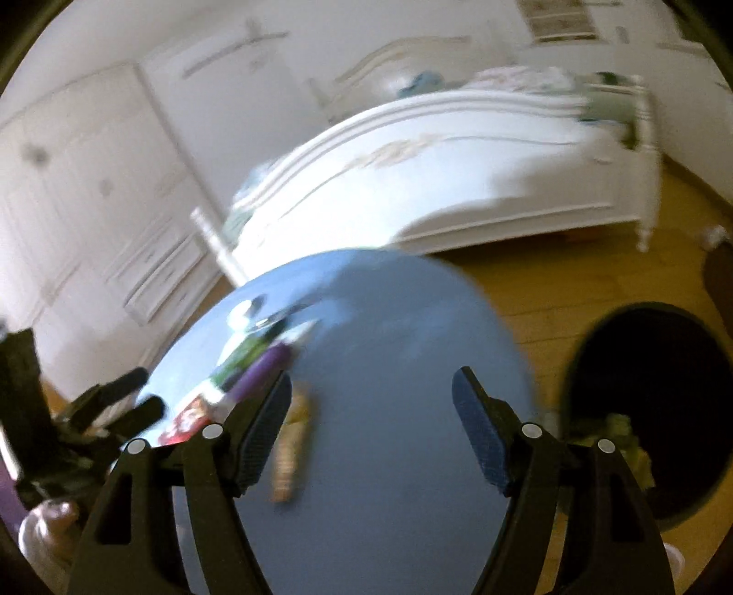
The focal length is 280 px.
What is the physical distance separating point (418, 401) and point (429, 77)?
9.029ft

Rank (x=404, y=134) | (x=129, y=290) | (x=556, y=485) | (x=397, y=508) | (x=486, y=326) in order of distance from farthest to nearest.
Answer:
(x=129, y=290)
(x=404, y=134)
(x=486, y=326)
(x=397, y=508)
(x=556, y=485)

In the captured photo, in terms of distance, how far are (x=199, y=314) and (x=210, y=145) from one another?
1674mm

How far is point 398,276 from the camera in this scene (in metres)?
0.304

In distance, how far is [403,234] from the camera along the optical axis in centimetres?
103.8

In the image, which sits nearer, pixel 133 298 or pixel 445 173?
pixel 445 173

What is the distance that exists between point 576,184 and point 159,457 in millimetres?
1113

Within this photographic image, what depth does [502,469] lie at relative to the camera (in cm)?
6.2

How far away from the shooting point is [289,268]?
0.442 meters

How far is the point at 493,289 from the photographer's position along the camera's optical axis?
1.004 metres

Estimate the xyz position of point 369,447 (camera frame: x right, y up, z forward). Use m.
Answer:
(0.001, -0.097, 0.177)

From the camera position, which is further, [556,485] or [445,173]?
[445,173]

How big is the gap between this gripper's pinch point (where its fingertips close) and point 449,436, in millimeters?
73

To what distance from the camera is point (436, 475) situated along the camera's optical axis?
14.3 cm

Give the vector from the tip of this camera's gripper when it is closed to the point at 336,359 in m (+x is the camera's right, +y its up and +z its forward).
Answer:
(-0.029, -0.013, 0.125)

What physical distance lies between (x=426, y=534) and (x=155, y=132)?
3.099 meters

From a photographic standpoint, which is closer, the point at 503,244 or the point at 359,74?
the point at 503,244

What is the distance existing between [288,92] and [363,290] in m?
3.071

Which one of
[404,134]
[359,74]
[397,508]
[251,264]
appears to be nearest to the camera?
[397,508]

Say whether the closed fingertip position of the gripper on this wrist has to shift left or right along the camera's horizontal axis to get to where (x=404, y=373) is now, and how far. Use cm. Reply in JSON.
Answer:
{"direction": "right", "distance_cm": 2.7}

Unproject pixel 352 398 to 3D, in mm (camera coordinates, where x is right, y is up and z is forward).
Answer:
(-12, -73, 215)

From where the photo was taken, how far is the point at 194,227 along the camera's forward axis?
2.177 meters

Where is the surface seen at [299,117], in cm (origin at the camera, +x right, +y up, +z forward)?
(-71.7, 198.8, 244.6)

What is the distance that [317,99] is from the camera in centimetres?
234.2

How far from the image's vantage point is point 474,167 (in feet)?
2.583

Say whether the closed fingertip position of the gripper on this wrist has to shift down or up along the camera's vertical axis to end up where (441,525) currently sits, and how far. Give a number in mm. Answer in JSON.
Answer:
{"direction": "down", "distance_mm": 84}

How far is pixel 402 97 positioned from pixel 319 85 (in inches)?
36.75
